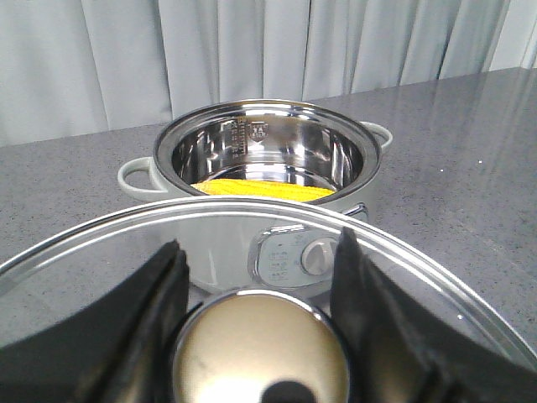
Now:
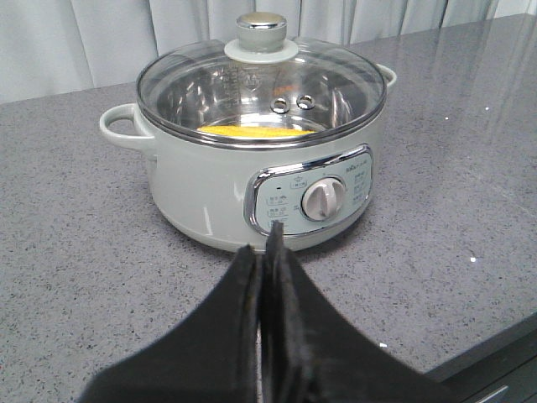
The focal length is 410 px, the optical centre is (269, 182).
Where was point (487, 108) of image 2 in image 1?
[480, 162]
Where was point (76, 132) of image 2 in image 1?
[91, 174]
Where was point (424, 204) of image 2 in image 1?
hidden
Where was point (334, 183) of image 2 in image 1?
[331, 242]
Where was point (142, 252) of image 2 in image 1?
hidden
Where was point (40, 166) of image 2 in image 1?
[56, 208]
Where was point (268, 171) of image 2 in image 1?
[271, 230]
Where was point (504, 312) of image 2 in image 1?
hidden
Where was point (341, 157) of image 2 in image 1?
hidden
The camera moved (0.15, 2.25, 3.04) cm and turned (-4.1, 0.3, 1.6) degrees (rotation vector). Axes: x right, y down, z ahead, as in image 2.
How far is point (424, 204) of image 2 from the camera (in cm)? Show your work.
In image 1: hidden, so can't triangulate
Depth by eye: about 46.3 cm
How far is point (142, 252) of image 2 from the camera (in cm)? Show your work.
In image 1: hidden, so can't triangulate
Depth by eye: about 40.6 cm
